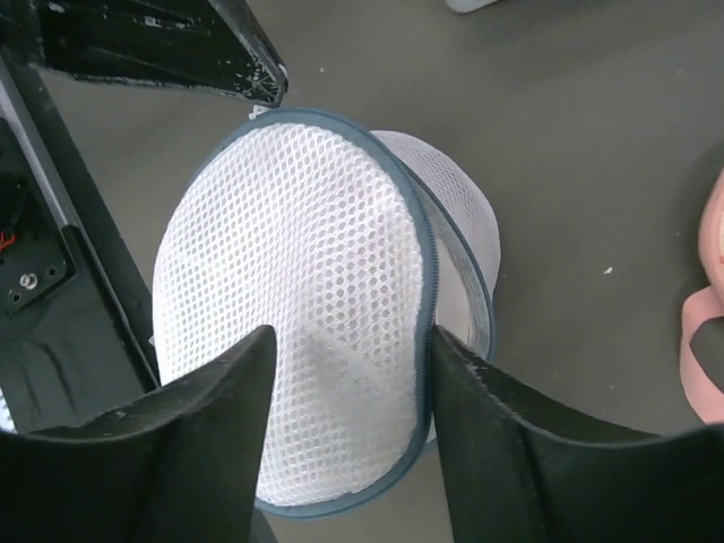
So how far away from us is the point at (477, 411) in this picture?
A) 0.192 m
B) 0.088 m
B
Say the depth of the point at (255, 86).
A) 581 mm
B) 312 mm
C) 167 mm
C
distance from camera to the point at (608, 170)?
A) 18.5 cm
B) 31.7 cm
B
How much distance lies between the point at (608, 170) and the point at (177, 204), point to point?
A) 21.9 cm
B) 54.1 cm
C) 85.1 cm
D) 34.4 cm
D
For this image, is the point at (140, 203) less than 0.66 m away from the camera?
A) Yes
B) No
A
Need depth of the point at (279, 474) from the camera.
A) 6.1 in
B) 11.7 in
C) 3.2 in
A
